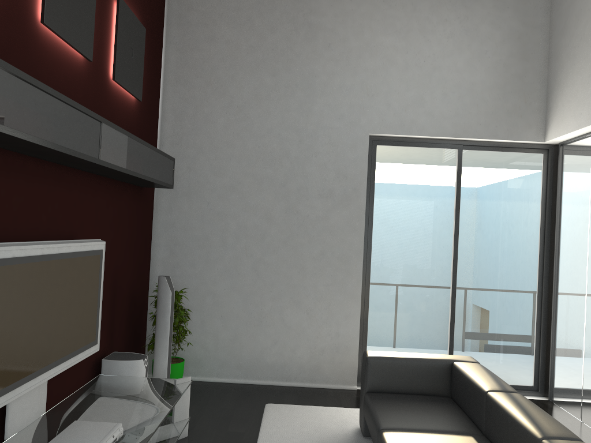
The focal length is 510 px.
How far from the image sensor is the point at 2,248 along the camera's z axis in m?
2.40

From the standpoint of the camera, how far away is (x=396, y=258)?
5.50m

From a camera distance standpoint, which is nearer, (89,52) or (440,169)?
(89,52)

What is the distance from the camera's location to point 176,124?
5.46 m

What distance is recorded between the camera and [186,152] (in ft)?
17.9

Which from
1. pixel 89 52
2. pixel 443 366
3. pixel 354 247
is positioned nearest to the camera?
pixel 89 52

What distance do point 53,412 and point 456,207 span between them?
4.20 metres

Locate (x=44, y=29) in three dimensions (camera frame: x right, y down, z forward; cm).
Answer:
(-150, -115, 305)

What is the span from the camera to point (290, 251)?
5.42 meters

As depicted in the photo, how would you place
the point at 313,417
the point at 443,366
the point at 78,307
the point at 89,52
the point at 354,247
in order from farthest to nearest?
1. the point at 354,247
2. the point at 313,417
3. the point at 443,366
4. the point at 89,52
5. the point at 78,307

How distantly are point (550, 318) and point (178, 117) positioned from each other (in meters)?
4.47

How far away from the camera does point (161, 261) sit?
5435 mm

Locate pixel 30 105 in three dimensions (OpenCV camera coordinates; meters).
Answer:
(-1.24, -0.54, 2.40)

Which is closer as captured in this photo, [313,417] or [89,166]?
[89,166]

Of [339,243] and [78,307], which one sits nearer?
[78,307]

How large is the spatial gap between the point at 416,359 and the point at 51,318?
269cm

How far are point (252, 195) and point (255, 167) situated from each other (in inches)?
11.9

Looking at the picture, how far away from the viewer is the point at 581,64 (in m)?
4.75

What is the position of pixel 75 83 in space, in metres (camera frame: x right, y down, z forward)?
(-1.50, -0.94, 3.49)

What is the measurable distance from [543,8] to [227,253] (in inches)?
167

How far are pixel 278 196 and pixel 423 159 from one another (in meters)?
1.62

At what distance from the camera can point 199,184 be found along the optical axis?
5.45 meters

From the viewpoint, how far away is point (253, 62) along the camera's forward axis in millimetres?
5461
